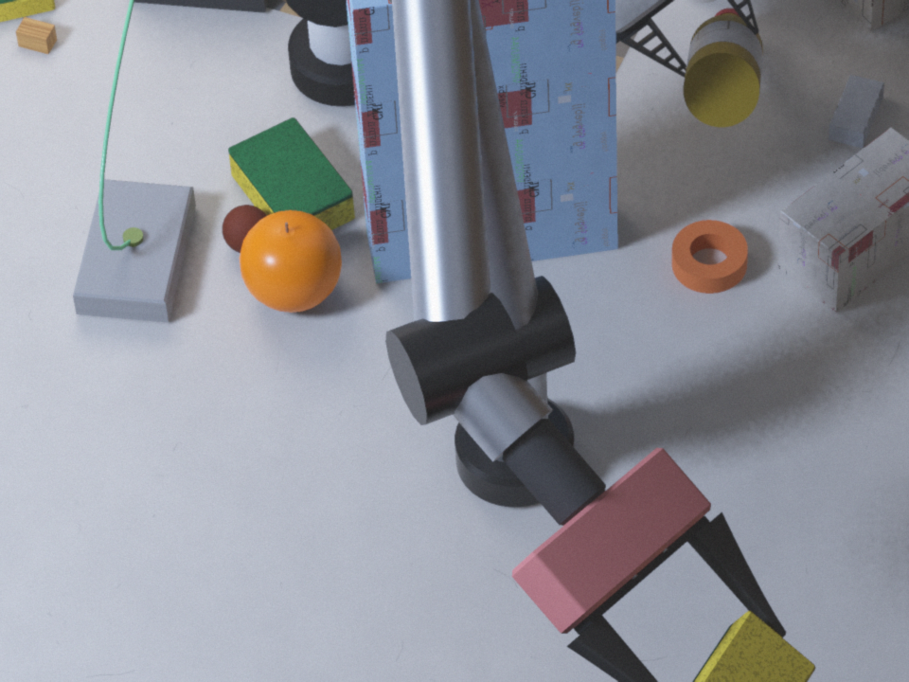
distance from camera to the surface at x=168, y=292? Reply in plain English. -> That's 3.20 meters.
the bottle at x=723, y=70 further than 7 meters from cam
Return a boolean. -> False
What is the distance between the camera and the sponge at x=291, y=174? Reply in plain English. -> The camera is 3.26 meters from the sponge at x=291, y=174.
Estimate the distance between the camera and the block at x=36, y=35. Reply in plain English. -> Depth: 3.39 meters.
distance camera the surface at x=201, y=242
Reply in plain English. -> The depth is 3.27 meters.
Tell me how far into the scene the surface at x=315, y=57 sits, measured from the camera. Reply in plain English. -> Roughly 3.34 meters from the viewpoint.
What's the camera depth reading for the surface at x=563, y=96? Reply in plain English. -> Maybe 3.09 meters.
